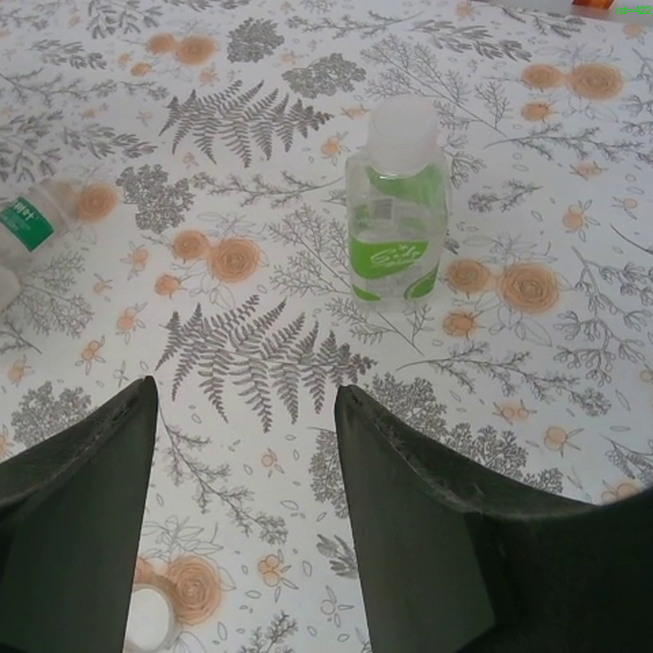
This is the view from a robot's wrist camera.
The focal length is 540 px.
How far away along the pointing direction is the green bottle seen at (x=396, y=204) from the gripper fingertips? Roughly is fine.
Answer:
Moving straight along its axis, the tool tip reaches the level of the green bottle seen at (x=396, y=204) after 6 inches.
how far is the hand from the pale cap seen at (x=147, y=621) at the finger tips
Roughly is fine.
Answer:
The distance separating the pale cap seen at (x=147, y=621) from the fingertips is 10 inches.
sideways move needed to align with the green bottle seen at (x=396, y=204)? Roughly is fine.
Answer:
Lining my fingers up with the green bottle seen at (x=396, y=204) takes a sideways move of 3 inches right.
